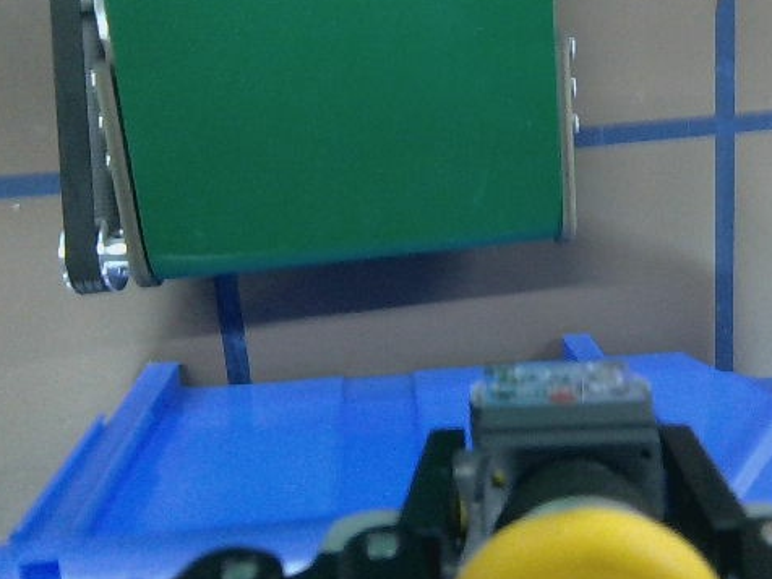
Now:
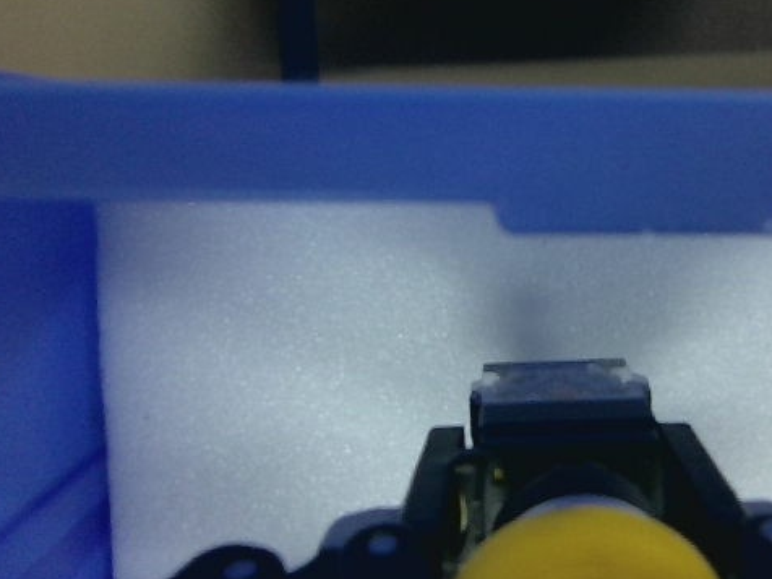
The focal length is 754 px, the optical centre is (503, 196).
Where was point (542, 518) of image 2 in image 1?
moved
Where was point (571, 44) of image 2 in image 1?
[402, 299]
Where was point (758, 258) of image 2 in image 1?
hidden
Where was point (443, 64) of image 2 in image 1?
[323, 317]
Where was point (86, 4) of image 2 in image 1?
[92, 299]
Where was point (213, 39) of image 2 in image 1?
[177, 314]
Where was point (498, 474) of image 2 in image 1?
moved
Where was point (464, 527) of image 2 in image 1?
moved
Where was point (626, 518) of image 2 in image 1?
moved
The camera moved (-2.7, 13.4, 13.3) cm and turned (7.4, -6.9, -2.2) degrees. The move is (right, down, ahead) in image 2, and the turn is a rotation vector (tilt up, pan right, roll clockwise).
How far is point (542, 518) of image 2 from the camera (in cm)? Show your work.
Same point in image 1: it moved, so can't triangulate
Depth by eye ≈ 11.4 cm
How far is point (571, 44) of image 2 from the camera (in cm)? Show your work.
Same point in image 1: (402, 299)
Lens distortion: small
With the camera's turn undone = (402, 299) rotated by (-7.4, 6.9, 2.2) degrees = (486, 397)
Shift in y = 397 - 44 = 353 px
Pixels from centre = 397 - 196 = 201 px
Depth = (focal length * move down - pixels from centre * move ahead) / shift = (754 * 13.4 - 201 * 13.3) / 353 = (10103.6 - 2673.3) / 353 = 7430.3 / 353 = 21.0 cm
